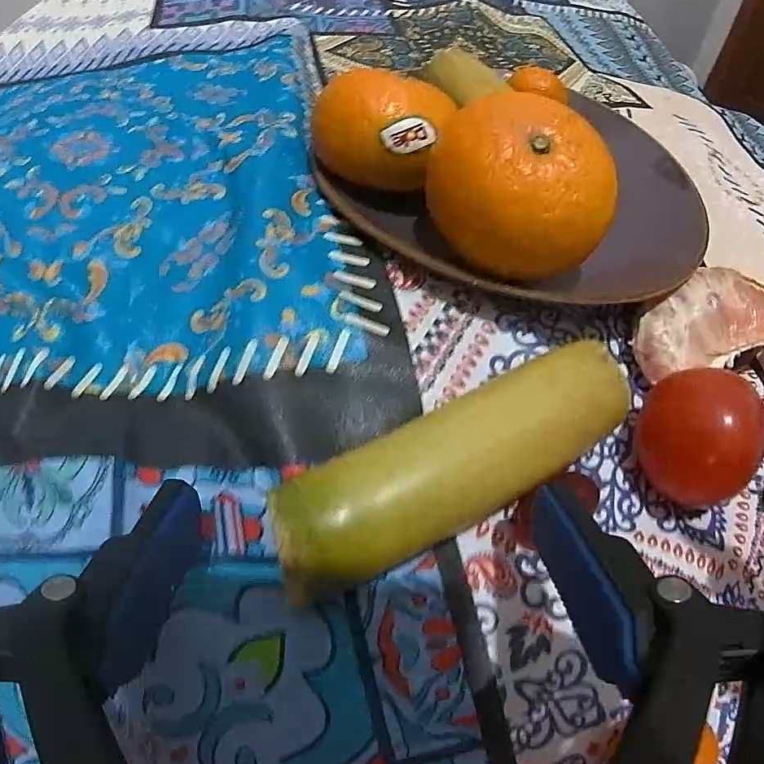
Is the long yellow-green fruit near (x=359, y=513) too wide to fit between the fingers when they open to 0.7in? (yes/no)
yes

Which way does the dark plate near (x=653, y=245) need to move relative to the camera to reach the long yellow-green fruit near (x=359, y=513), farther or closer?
closer

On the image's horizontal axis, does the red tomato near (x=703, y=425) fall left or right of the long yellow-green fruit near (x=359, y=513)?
right

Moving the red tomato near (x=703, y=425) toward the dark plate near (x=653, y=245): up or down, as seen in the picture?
up

